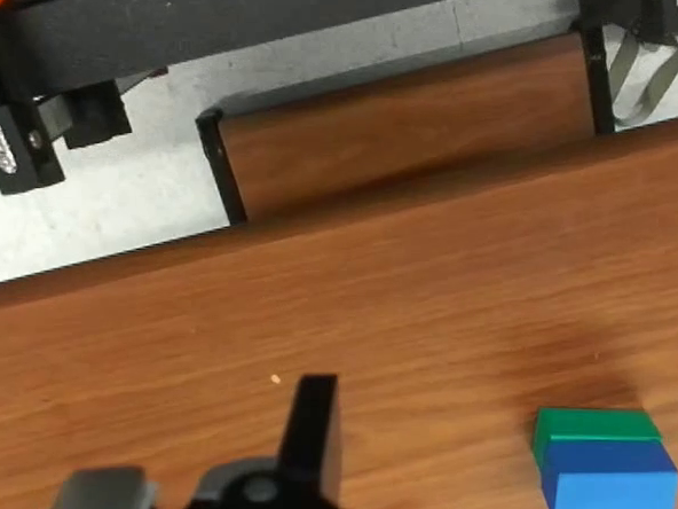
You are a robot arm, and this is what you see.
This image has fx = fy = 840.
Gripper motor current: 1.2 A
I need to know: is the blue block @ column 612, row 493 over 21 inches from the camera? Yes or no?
no
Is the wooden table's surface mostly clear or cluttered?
Mostly clear
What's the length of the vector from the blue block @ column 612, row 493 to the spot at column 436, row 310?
That's roughly 5.0 inches.
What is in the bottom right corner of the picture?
It is a group of green and blue blocks.
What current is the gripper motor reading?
1.2 A
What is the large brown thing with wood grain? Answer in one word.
Table
